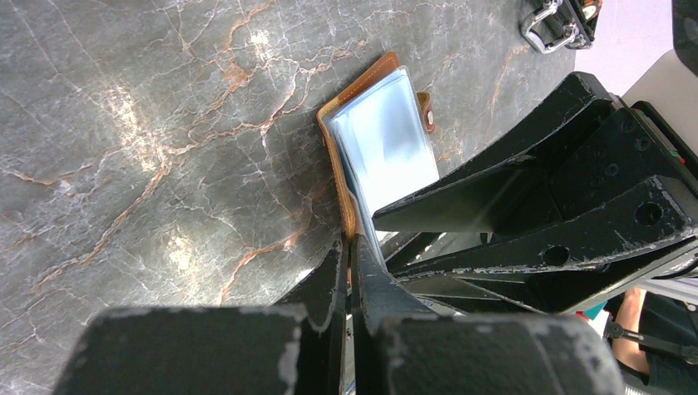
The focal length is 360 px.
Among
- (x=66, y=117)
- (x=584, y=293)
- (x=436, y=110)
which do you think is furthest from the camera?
(x=436, y=110)

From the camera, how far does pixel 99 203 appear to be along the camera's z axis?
5.18 inches

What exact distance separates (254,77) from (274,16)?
0.031 meters

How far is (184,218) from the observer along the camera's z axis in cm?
15.6

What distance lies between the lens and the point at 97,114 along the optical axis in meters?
0.126

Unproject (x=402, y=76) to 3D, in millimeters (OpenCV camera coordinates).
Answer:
(32, -73, 216)

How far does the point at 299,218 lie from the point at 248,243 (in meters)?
0.034

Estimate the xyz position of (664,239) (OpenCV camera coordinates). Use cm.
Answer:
(10.1, 1.4, 11.2)

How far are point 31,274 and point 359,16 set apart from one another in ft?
0.635

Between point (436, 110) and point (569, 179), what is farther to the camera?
point (436, 110)

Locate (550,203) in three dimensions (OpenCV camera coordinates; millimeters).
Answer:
(96, 3, 169)

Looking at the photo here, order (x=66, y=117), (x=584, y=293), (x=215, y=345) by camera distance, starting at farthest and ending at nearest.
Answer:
(x=584, y=293)
(x=66, y=117)
(x=215, y=345)

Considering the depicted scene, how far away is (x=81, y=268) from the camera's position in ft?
0.432

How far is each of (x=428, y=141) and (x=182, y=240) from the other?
0.542ft

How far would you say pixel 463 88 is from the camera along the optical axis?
12.57 inches

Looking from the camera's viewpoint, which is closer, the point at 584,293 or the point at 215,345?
the point at 215,345

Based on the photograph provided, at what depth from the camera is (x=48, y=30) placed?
0.113m

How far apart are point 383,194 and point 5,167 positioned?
0.578 feet

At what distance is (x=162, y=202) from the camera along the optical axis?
14.8 cm

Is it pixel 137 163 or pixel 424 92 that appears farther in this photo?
pixel 424 92

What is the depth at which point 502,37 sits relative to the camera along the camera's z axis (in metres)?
0.359

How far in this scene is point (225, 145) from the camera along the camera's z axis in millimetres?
164
